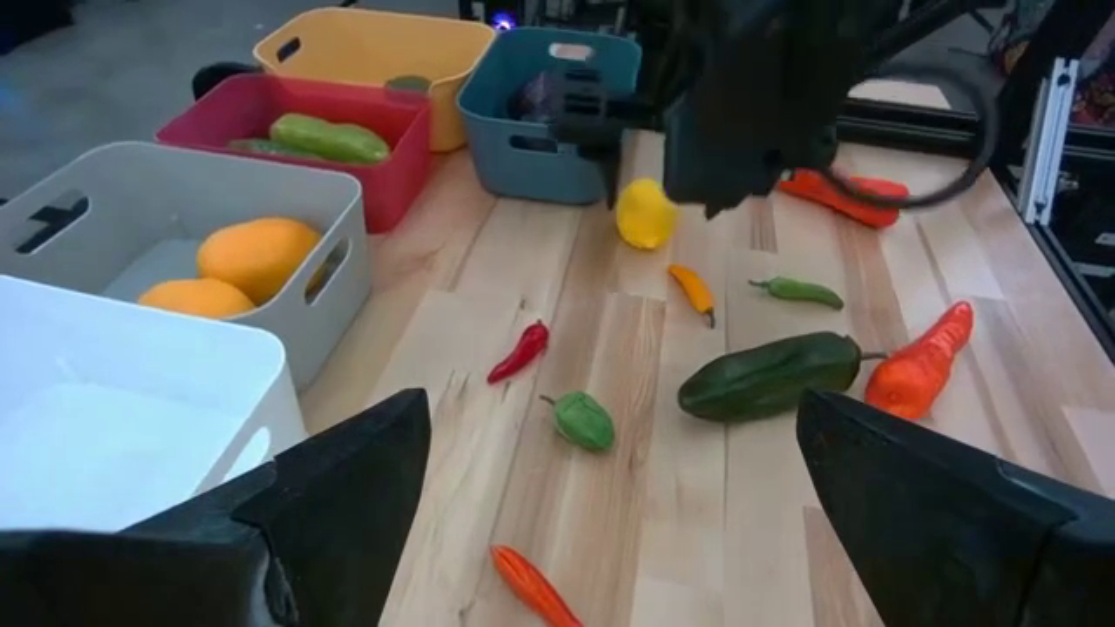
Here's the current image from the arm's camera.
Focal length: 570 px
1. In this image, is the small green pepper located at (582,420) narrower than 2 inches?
yes
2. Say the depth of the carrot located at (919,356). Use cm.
about 34.6 centimeters
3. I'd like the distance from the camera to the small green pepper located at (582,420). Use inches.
about 12.6 inches
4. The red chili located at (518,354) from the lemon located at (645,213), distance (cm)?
about 15.5 centimeters
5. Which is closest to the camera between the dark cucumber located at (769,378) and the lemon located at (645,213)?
the dark cucumber
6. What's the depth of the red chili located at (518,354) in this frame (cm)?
about 36.9 centimeters
